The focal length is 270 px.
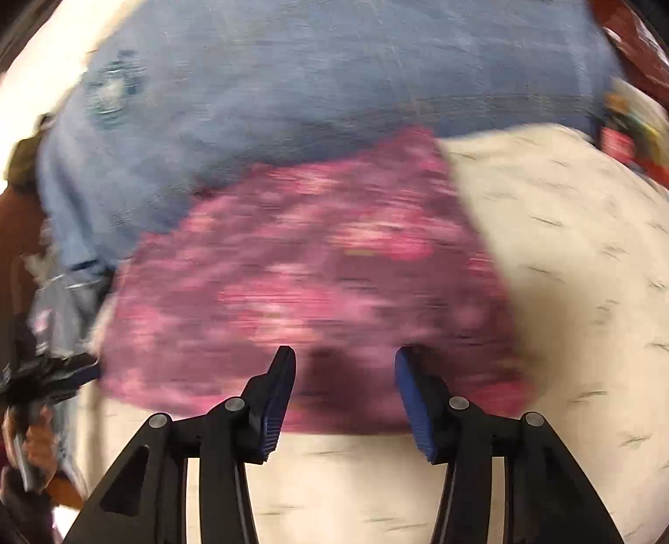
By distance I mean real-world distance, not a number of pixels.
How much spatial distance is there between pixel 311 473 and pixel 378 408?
53 mm

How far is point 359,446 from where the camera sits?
4.56 inches

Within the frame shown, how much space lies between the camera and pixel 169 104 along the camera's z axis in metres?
0.225

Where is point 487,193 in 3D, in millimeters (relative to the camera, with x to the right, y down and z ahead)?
(119, -63, 181)

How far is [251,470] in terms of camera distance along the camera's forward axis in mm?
124

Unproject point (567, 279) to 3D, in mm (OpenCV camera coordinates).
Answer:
(149, 3, 124)

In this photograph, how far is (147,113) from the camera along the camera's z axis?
232mm

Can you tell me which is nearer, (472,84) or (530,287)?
(530,287)

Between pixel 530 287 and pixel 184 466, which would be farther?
pixel 530 287

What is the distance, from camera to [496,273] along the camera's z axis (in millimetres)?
142

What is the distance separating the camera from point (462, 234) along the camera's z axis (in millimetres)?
164

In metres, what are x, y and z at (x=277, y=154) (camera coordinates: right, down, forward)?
(-0.060, -0.124, 0.262)

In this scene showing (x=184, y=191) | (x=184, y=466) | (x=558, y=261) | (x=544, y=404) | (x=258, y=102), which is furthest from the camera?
(x=184, y=191)

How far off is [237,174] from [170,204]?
0.120 m

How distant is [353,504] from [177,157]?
368 millimetres

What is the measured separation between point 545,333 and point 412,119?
0.214 metres

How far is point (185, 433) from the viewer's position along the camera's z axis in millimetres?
66

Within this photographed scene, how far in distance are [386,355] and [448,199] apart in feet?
0.401

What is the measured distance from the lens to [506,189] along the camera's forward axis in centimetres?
17.6

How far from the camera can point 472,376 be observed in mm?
115

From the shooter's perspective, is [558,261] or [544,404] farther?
[558,261]

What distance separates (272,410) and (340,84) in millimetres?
255

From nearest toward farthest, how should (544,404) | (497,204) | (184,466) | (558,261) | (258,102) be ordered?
(184,466)
(544,404)
(558,261)
(497,204)
(258,102)
